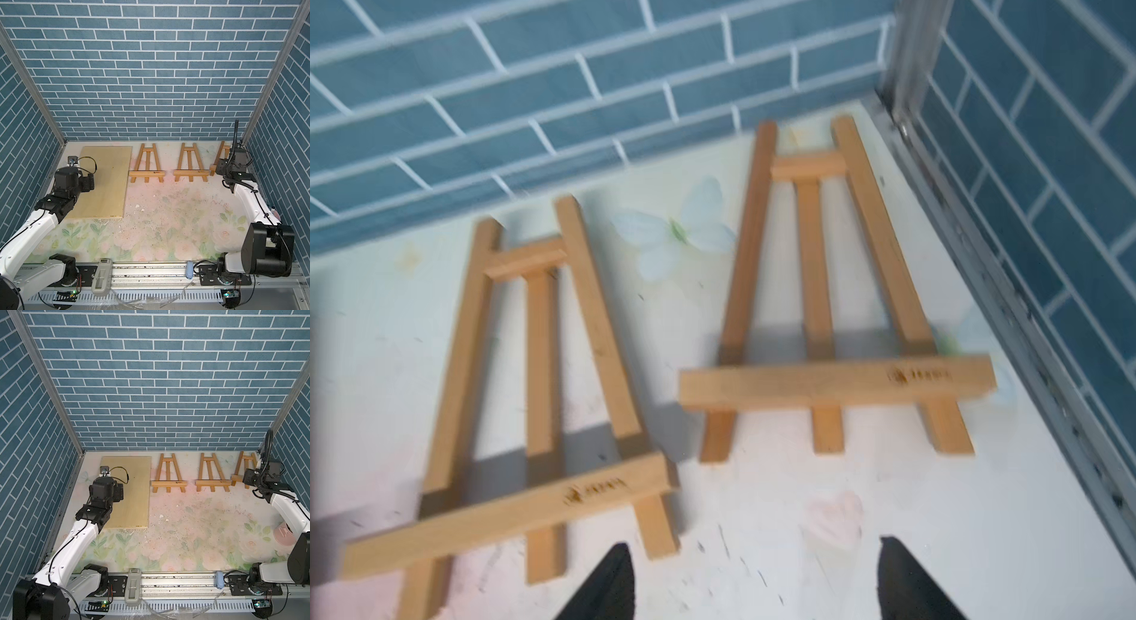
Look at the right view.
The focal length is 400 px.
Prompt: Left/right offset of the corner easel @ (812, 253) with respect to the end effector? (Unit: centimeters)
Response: Right by 5.5 cm.

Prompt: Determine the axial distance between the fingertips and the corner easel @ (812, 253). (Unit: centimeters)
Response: 26.1 cm.

